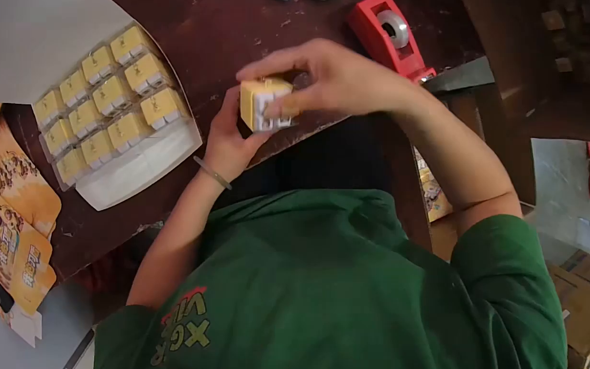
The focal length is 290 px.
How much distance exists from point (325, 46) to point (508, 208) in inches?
10.99

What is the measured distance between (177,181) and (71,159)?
0.536 ft

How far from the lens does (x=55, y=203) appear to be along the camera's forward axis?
39.7 centimetres

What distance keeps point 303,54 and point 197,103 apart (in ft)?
0.72

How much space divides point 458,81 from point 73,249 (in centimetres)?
139.9

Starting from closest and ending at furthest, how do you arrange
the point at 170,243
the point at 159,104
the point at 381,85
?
1. the point at 381,85
2. the point at 159,104
3. the point at 170,243

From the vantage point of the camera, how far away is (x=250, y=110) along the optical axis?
27.5cm

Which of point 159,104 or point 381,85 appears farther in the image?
point 159,104

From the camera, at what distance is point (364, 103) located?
24.4 cm

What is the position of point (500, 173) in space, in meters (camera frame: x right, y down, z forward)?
(0.247, -0.015, 0.292)

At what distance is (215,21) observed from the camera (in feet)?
1.26

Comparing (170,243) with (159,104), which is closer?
(159,104)

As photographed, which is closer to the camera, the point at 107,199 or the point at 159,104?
the point at 159,104

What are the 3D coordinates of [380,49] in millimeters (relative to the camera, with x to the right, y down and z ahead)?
(121, -194, 378)

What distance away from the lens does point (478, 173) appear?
0.916 ft

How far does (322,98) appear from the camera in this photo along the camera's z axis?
246 millimetres

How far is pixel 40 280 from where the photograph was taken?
404 millimetres

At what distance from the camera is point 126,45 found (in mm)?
304

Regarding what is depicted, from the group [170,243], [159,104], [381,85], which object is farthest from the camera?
[170,243]

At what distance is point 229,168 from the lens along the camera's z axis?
1.211 feet

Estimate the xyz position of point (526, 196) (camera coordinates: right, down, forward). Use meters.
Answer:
(0.697, 0.028, 0.686)

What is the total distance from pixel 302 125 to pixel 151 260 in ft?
0.94

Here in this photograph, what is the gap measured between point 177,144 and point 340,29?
30.9cm
